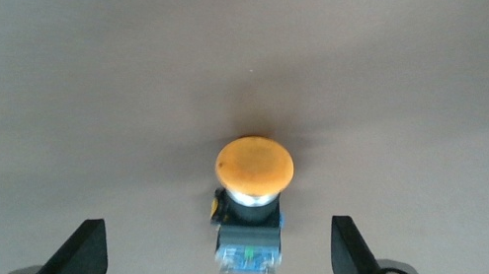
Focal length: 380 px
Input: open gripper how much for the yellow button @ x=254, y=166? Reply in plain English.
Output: 0.039 metres or so.
